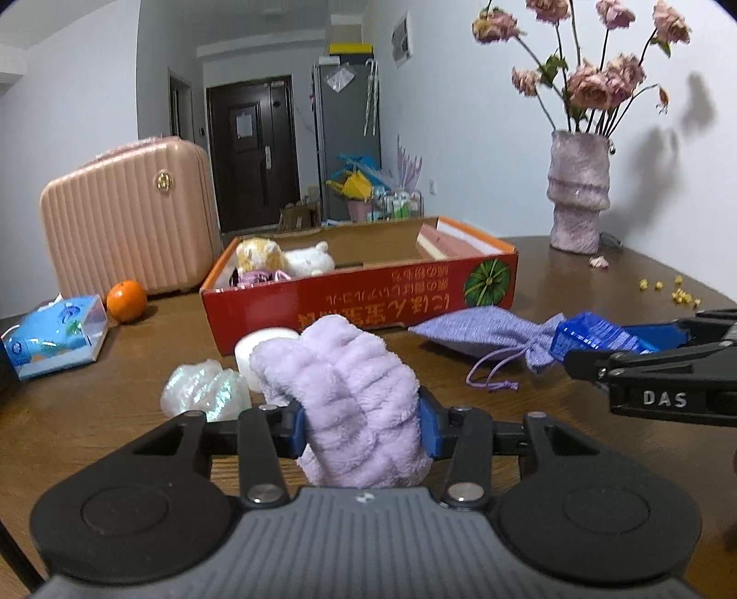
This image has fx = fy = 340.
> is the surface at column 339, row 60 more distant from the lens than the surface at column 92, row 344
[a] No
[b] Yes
[b] Yes
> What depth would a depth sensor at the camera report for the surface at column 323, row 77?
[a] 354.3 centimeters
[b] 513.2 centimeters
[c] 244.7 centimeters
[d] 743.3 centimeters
[c] 244.7 centimeters
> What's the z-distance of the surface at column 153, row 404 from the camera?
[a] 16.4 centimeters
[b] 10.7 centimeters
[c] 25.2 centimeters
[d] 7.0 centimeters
[c] 25.2 centimeters
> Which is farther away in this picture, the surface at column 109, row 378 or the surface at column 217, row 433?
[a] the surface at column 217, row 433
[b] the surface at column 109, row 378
[b] the surface at column 109, row 378
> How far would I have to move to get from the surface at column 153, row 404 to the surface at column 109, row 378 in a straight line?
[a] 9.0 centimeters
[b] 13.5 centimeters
[a] 9.0 centimeters
